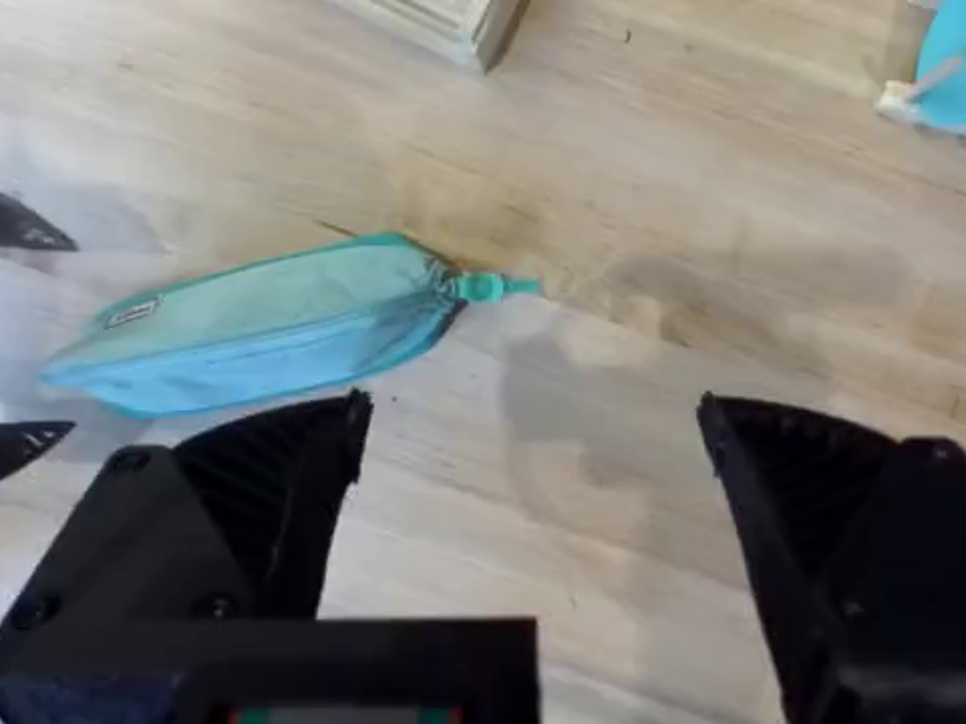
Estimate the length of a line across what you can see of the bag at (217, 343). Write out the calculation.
Real size: about 26.4 cm
Opposite edges: (51, 385), (496, 273)
Size in the image = sqrt((496 - 51)^2 + (385 - 273)^2) = 459 px
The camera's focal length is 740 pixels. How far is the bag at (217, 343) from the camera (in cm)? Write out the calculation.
Distance = focal length * real size / size in the image = 740 * 26.4 / 459 = 42.6 cm
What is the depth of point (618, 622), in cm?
48.6
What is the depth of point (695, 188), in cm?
46.7
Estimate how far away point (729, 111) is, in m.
0.463
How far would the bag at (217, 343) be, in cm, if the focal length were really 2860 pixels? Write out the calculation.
Distance = focal length * real size / size in the image = 2860 * 26.4 / 459 = 164.5 cm
